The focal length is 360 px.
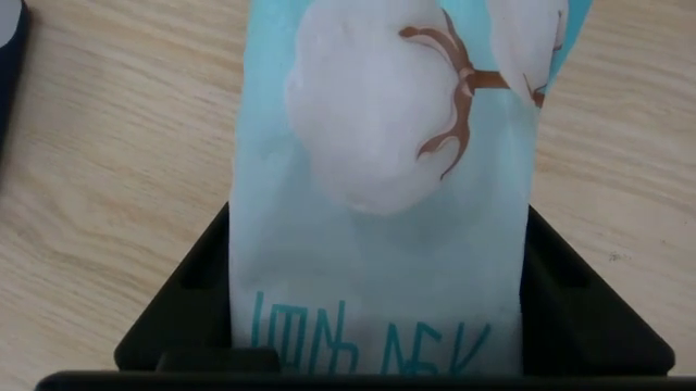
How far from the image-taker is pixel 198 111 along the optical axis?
0.169 meters

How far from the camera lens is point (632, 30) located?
5.62 inches

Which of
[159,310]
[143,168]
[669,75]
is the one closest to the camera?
[159,310]

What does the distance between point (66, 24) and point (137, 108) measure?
60 millimetres

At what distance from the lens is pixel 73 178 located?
0.178m

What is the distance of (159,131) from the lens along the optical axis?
172 mm

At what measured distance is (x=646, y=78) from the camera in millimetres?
143

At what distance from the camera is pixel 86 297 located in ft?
0.580

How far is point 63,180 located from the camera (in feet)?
0.587

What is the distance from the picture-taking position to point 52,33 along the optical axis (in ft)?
0.593

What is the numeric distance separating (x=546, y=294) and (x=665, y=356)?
0.020m

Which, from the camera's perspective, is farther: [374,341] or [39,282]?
[39,282]

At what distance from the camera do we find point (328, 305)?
7.7cm

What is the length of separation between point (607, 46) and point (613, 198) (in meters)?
0.062

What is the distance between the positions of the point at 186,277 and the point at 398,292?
1.90 inches

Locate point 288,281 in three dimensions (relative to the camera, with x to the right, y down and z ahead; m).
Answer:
(-0.012, 0.018, 0.076)

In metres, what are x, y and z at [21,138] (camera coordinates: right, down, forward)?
(-0.169, -0.030, 0.183)

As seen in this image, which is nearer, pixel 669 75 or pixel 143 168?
pixel 669 75

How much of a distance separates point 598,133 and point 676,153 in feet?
0.100

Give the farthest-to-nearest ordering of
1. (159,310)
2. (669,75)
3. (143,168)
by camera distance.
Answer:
(143,168) → (669,75) → (159,310)

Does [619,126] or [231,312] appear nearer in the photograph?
[231,312]

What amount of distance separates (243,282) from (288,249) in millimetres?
13

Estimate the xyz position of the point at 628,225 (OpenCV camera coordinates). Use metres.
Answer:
(0.115, 0.012, 0.145)
